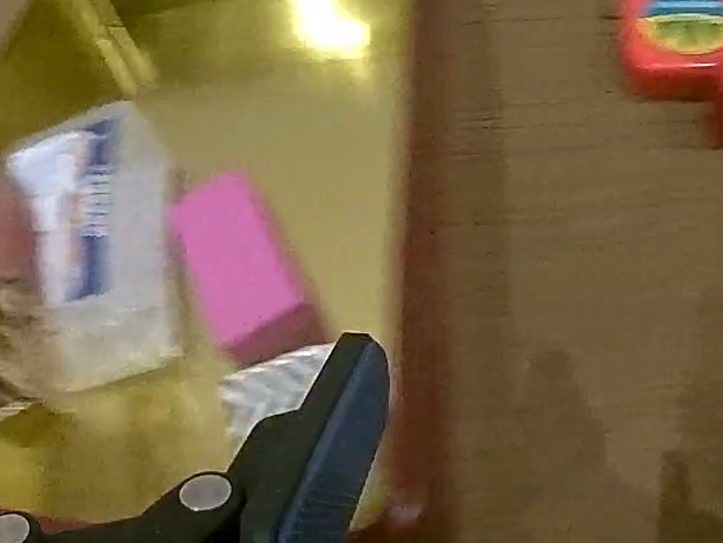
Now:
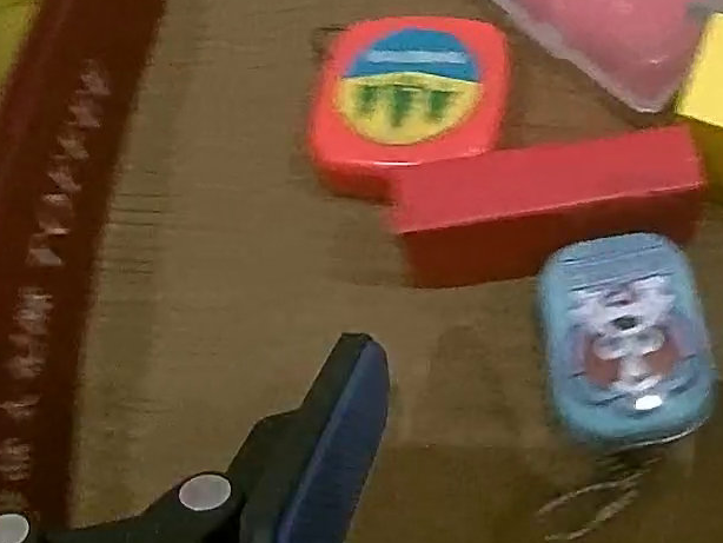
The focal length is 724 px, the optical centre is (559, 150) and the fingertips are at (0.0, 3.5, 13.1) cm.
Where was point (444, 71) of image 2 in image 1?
[711, 11]
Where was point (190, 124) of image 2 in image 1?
[500, 61]
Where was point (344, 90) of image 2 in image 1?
[645, 24]
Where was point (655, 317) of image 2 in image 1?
out of view
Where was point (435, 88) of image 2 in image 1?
[710, 22]
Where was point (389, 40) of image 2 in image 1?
out of view
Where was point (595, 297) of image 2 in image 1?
out of view
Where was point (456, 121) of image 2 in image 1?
out of view
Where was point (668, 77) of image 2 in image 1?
out of view
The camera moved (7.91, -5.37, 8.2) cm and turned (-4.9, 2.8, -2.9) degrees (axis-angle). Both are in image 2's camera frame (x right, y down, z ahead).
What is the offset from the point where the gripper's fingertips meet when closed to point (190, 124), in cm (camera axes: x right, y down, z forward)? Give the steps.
In image 1: (500, 61)
Lens distortion: too large to triangulate
Depth by eye ≈ 20.1 cm
Right of the camera ≈ -11.3 cm
Down from the camera ≈ -0.8 cm
Offset = (right, down, depth) - fingertips = (-11.3, -0.8, 20.1) - (0.0, 3.5, 13.1) = (-11.3, -4.3, 7.0) cm
Between the fingers? no
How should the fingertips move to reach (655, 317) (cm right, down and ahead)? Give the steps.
In image 1: out of view, so can't triangulate
Depth by eye ≈ 13.8 cm
Right of the camera = (x - centre x) · depth / focal length = (655 - 559) · 13.8 / 724 = 1.8 cm
Down from the camera = (y - centre y) · depth / focal length = (317 - 150) · 13.8 / 724 = 3.2 cm
Offset = (right, down, depth) - fingertips = (1.8, 3.2, 13.8) - (0.0, 3.5, 13.1) = (1.8, -0.3, 0.7) cm
Between the fingers? maybe
